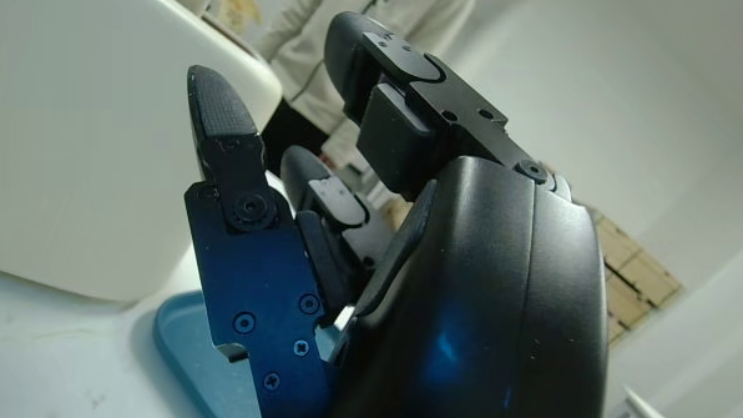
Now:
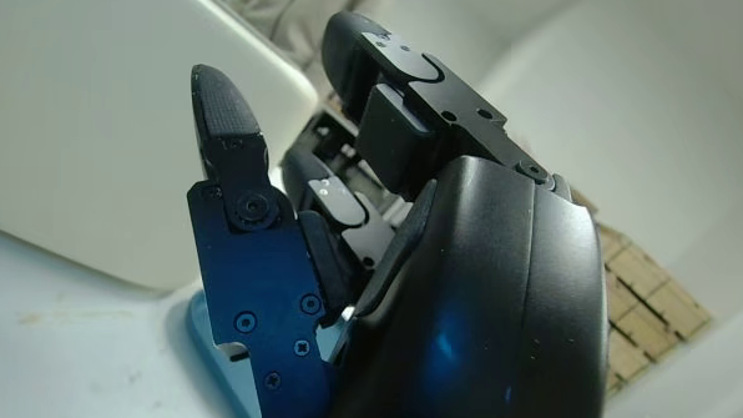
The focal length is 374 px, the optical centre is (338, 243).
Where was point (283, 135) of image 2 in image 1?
hidden
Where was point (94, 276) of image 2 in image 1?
[48, 292]
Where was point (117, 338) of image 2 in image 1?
[77, 360]
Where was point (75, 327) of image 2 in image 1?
[28, 352]
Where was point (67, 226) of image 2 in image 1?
[13, 241]
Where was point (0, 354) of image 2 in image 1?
out of view
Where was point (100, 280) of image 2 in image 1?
[55, 296]
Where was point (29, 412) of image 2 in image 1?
out of view
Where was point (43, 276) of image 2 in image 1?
out of view
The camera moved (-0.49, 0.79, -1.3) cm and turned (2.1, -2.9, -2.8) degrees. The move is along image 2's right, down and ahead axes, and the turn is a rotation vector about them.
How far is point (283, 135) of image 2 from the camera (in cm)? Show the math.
Match in image 1: hidden, so can't triangulate
Depth by eye ≈ 23.2 cm
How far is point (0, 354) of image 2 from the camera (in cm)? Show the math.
Match in image 1: out of view, so can't triangulate
Depth by eye ≈ 17.4 cm
